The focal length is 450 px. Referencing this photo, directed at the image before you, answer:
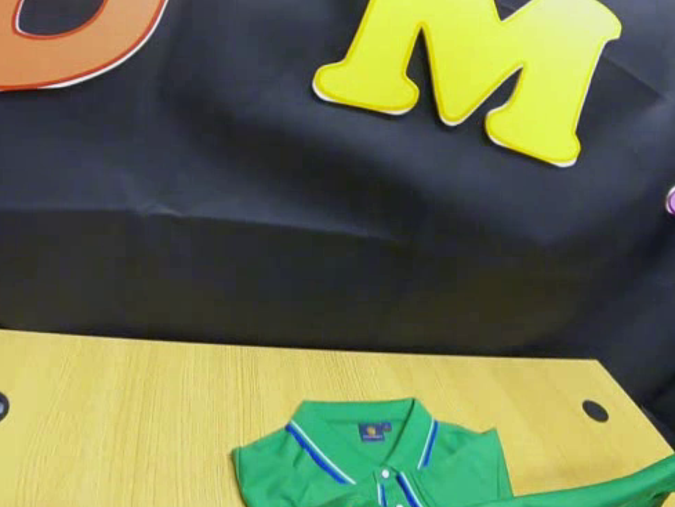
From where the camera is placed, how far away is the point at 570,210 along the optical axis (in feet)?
1.755

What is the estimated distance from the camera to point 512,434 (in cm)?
47.5

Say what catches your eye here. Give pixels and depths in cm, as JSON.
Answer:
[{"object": "green polo shirt", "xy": [374, 466], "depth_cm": 38.6}, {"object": "wooden table", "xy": [57, 486], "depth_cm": 27.3}]

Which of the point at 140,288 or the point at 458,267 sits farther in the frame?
the point at 458,267

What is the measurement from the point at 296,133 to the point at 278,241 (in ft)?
0.446

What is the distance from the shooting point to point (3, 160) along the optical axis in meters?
0.361

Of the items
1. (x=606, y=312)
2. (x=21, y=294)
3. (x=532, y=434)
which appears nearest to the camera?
(x=21, y=294)

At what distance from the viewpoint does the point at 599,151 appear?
0.503 m

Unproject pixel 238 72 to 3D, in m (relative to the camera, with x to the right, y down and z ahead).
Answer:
(-0.095, -0.207, 0.397)

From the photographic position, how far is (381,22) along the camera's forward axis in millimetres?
399

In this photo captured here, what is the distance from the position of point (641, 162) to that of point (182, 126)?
0.570 meters

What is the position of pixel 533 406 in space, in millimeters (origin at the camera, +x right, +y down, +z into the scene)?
(276, 231, 537)

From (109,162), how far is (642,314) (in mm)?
859

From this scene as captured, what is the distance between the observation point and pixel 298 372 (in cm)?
51.3

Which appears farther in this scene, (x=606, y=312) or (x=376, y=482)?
(x=606, y=312)

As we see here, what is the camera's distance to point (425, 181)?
488mm

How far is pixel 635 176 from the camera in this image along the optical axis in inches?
20.05

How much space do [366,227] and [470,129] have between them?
0.577ft
